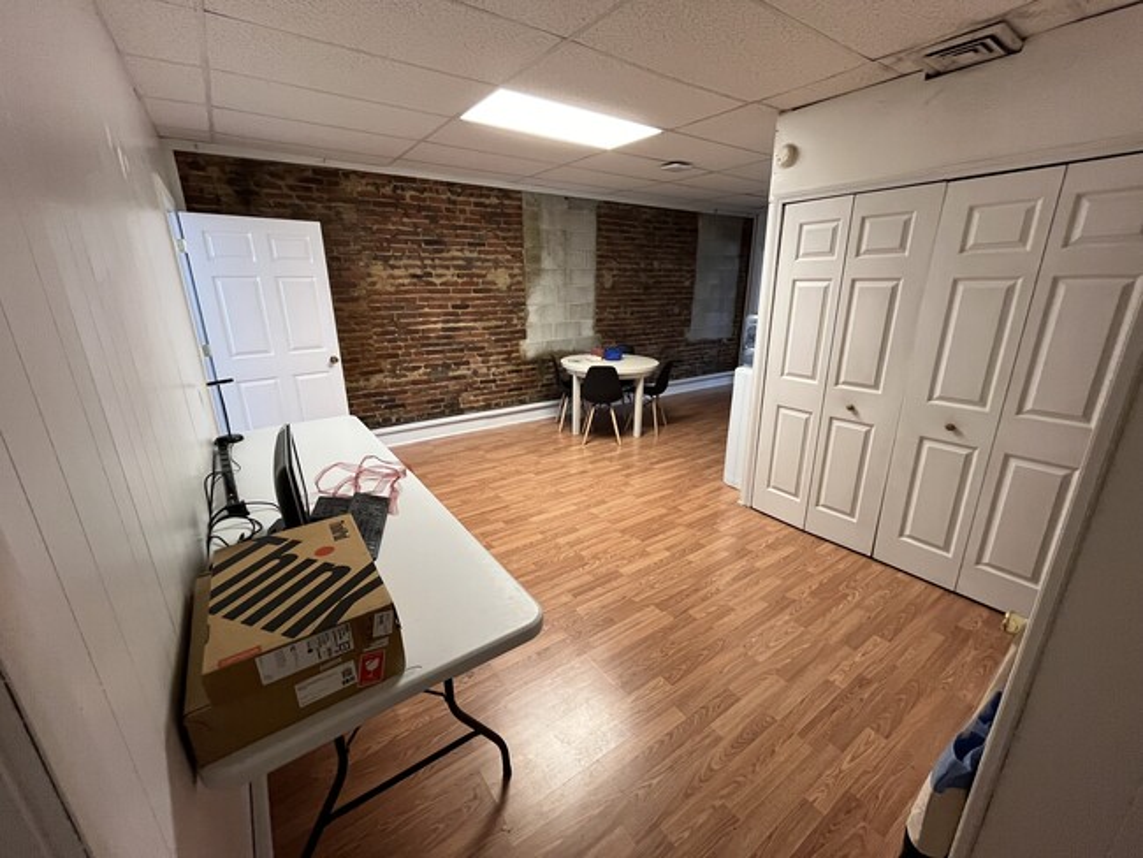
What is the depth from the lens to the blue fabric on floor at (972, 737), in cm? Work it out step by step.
Edge pixels: (996, 690), (958, 789)
Actual size across the view ~ 23.8 cm
Size in pixels = sqrt((996 - 958)**2 + (789 - 690)**2) = 106 px
Focal length ~ 460 px
Distance from the camera = focal length * actual size / size in pixels = 460 * 23.8 / 106 = 103.3 cm
